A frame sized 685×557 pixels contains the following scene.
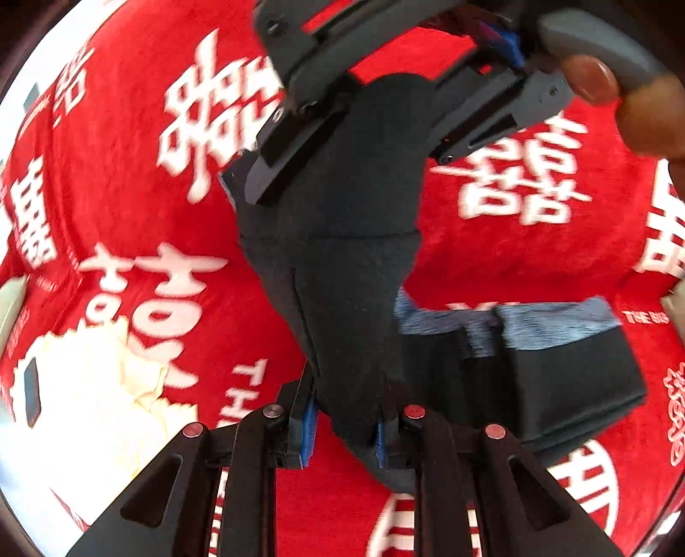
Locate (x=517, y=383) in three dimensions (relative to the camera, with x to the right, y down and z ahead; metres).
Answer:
(0.170, 0.090, 0.207)

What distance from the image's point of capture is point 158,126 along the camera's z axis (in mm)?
236

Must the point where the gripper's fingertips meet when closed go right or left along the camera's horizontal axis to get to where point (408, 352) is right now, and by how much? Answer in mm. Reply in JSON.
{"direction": "right", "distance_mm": 71}

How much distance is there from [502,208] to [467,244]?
62 mm

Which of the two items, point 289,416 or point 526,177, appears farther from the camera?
point 526,177

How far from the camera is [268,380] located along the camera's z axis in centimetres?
28.1

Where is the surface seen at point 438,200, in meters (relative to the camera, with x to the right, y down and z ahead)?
(0.100, -0.097, 0.257)

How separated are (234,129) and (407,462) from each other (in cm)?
32.8

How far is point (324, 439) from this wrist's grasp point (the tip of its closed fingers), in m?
0.17

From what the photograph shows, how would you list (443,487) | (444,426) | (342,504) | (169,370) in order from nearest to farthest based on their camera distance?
(443,487) → (444,426) → (342,504) → (169,370)

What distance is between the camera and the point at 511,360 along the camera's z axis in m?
0.22

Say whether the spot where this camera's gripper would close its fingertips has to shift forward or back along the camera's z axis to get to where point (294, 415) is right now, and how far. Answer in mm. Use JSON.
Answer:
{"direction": "back", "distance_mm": 53}

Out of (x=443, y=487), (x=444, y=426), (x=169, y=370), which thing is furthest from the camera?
(x=169, y=370)

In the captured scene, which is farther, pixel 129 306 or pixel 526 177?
pixel 129 306

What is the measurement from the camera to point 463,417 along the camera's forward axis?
21.1cm

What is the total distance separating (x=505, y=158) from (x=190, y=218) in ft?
1.30

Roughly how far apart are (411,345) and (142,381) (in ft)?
1.18

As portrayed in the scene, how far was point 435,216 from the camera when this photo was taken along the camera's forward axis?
269mm

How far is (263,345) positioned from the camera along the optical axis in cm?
31.0

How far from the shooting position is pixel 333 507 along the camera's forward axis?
0.20 metres

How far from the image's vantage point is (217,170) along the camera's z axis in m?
0.27

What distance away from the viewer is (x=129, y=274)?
1.241 ft

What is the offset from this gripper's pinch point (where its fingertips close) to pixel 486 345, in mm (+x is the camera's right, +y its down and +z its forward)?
(150, 22, 116)

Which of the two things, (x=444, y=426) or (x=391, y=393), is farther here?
(x=391, y=393)

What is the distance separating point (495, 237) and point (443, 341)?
0.14 meters

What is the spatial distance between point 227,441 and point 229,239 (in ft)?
1.00

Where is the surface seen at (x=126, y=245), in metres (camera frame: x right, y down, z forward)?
(-0.380, -0.080, 0.338)
